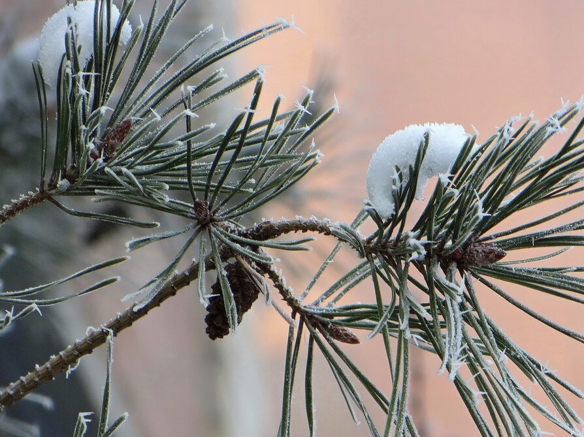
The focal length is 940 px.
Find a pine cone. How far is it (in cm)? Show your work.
Position in the image: (238, 294)
Edge pixels: (209, 338), (245, 271)
Span in pixels = sqrt((245 - 209)^2 + (338 - 271)^2) = 76 px
True span ≈ 2.9 cm
Distance = focal length * true span / span in pixels = 940 * 2.9 / 76 = 35.9 cm
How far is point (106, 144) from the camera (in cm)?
35.7
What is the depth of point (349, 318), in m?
0.360
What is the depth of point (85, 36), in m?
0.351
